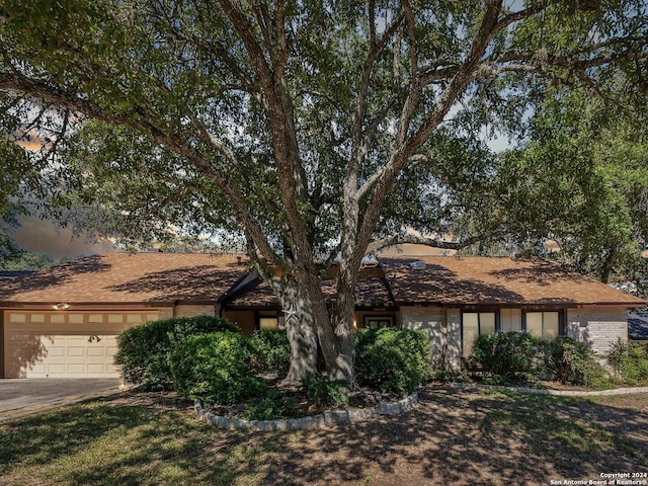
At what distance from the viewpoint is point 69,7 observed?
4832mm

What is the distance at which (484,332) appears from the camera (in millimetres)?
14430

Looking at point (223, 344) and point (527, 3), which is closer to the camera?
point (527, 3)

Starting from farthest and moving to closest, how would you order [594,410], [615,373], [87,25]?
[615,373] > [594,410] > [87,25]

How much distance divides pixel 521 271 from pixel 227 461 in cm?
1510

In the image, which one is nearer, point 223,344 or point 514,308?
point 223,344

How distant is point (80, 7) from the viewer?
193 inches

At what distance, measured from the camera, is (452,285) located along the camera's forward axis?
50.7 ft

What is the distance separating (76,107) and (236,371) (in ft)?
20.0

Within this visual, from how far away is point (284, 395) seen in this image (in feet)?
32.2

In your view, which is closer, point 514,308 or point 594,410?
point 594,410

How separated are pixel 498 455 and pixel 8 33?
32.6 ft

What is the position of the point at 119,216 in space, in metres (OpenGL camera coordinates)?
(-6.09, 0.80, -11.62)

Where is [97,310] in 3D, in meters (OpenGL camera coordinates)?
(-8.08, -2.40, -13.90)

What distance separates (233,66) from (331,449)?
866 cm

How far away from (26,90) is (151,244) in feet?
25.8

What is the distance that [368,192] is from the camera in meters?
11.3

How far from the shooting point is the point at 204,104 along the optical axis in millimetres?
10000

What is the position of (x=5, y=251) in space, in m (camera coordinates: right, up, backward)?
(-23.81, -0.64, -29.12)

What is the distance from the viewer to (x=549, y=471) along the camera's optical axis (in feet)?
19.2

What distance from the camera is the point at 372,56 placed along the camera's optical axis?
8.64 metres

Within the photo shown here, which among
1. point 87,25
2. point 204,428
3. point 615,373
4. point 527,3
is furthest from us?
point 615,373

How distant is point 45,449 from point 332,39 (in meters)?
11.2
